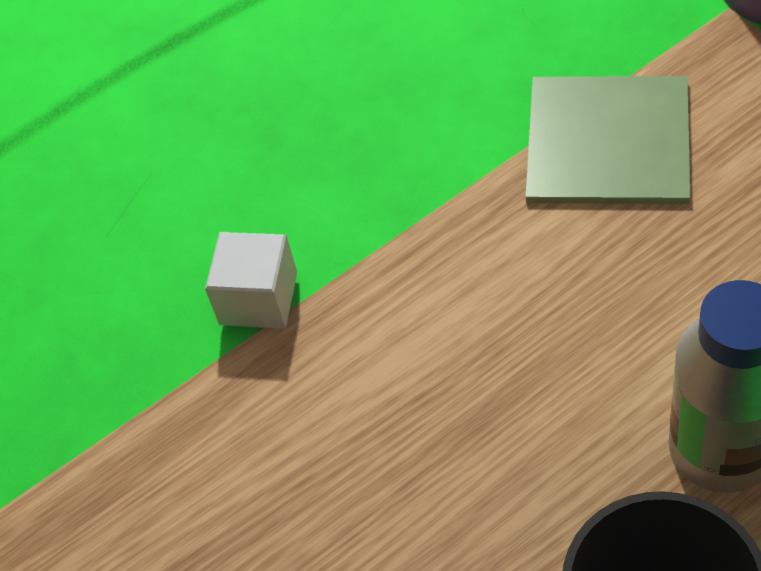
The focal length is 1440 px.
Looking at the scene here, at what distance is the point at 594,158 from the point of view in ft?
2.249

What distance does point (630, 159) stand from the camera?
2.240 ft

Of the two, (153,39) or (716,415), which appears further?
(153,39)

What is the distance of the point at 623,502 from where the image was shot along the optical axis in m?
0.494

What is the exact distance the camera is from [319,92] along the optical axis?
0.742 metres

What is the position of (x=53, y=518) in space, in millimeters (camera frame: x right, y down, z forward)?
(-140, 100, 617)

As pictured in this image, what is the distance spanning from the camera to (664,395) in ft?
2.016

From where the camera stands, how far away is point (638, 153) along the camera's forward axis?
26.93 inches

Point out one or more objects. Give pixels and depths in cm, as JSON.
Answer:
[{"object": "tile", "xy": [609, 140], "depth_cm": 69.1}]

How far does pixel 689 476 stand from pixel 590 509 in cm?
4.3

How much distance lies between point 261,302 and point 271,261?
0.062ft

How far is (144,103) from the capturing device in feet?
2.471

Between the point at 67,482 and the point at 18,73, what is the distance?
0.845ft

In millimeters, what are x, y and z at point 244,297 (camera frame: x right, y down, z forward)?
(-61, 5, 639)

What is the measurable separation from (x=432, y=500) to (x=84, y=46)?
33.9 cm

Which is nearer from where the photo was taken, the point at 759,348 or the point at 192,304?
the point at 759,348

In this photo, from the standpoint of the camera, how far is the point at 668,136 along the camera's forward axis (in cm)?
68.8

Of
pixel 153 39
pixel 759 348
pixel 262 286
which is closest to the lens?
pixel 759 348
